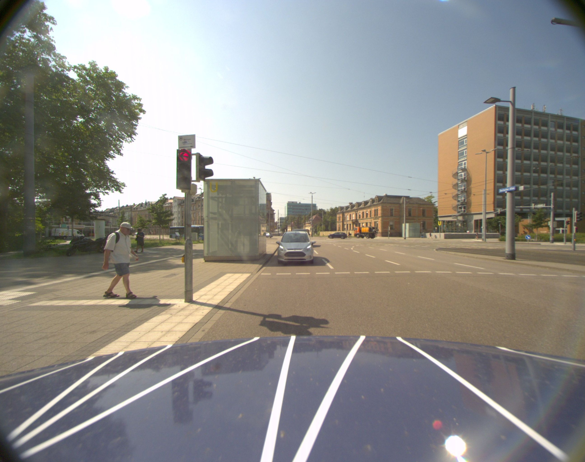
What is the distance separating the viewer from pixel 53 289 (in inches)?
240

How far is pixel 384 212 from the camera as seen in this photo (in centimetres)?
6584

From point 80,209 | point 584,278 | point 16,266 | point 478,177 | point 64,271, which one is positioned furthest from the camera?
point 478,177

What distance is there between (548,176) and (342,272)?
97055 millimetres

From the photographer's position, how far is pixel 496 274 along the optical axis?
7.50 metres

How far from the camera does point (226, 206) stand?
1037 cm

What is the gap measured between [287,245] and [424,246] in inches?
824

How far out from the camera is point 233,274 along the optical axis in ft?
25.9

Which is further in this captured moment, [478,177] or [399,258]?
[478,177]

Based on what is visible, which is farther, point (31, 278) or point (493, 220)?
point (493, 220)

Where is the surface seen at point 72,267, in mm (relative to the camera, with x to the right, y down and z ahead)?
(-9974, 1551, 9256)

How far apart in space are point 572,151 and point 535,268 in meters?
101

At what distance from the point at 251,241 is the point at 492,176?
79.4m

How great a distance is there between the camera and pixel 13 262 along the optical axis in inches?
419

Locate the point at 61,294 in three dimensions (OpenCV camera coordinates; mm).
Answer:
(-6462, 1700, 5724)

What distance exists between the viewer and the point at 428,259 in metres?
11.9

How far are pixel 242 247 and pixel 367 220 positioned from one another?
234ft

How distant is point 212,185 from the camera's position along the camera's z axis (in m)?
10.3

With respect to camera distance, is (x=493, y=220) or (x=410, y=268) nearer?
(x=410, y=268)

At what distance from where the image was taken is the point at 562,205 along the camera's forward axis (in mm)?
65162

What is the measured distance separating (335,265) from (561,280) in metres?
7.56

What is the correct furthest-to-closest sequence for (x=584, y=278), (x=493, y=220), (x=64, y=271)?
(x=493, y=220)
(x=64, y=271)
(x=584, y=278)

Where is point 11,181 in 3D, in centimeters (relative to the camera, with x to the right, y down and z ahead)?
(-2057, -377, 1499)
